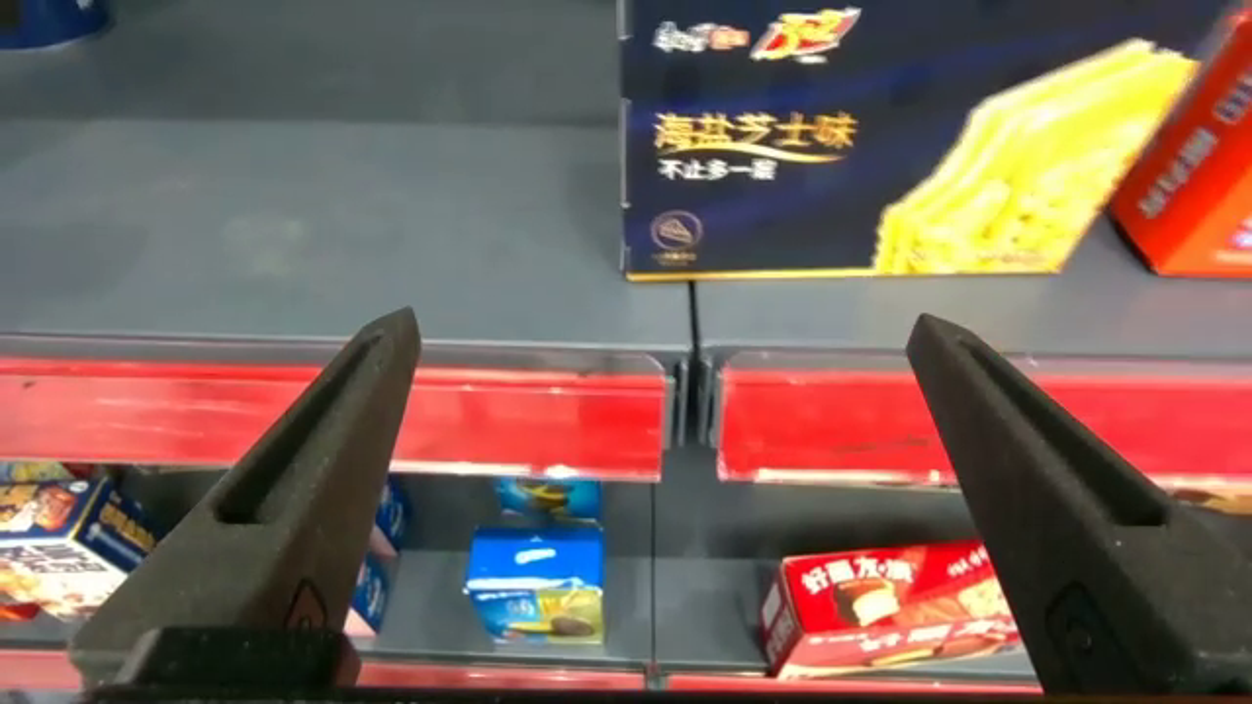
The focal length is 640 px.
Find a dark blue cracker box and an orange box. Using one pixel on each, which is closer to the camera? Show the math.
Dark blue cracker box: pixel (536, 568), depth ~ 44.9 cm
Orange box: pixel (1184, 194), depth ~ 21.1 cm
Depths: 21.1 < 44.9
Closer to the camera: orange box
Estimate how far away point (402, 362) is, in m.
0.112
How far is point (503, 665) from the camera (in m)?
0.510
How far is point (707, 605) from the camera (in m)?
0.533
